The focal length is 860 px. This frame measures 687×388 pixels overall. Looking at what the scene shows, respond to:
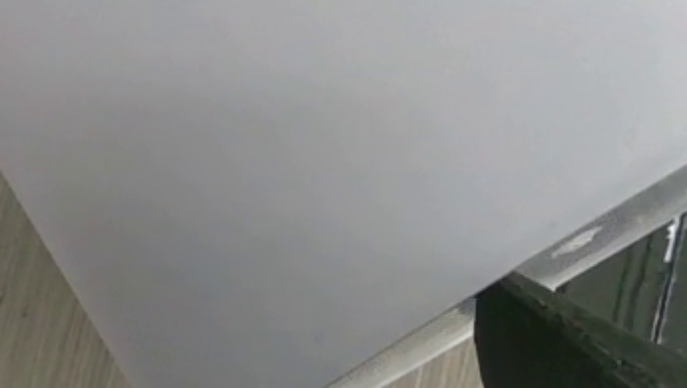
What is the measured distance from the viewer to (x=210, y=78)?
128 millimetres

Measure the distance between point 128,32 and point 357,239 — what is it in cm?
4.8

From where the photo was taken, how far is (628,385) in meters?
0.095

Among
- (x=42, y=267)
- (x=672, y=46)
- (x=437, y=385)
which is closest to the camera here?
(x=672, y=46)

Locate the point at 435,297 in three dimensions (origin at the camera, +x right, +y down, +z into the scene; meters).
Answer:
(0.012, 0.015, 0.125)

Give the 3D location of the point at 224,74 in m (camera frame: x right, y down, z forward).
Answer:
(-0.018, -0.018, 0.128)

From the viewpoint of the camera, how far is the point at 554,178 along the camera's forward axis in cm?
12.1

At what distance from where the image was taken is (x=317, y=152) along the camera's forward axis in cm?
12.6

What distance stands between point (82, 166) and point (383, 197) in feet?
0.161

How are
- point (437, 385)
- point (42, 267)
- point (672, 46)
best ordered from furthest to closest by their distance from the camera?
point (437, 385), point (42, 267), point (672, 46)

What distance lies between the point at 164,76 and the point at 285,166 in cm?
2.4

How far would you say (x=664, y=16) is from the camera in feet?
0.391

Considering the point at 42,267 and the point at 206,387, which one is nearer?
the point at 206,387

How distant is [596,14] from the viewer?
12.0cm

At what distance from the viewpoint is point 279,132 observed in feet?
0.414

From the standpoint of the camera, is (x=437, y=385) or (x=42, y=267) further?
(x=437, y=385)

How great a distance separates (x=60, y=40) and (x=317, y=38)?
1.70 inches

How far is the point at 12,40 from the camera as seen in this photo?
0.138 metres

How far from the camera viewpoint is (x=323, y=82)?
0.125 metres

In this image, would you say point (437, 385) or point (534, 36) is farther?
point (437, 385)

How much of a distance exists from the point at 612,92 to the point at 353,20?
36 millimetres

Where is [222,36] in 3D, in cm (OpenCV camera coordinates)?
(-1.8, -2.4, 12.7)
